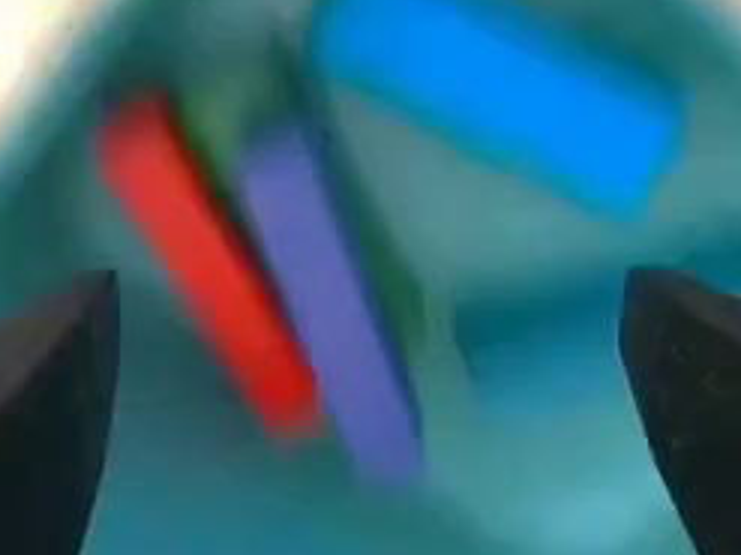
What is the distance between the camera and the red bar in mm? 196 millimetres.
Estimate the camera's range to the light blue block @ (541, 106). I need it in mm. 191 millimetres.
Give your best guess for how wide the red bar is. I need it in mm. 17 millimetres.
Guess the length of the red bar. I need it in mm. 82 millimetres.
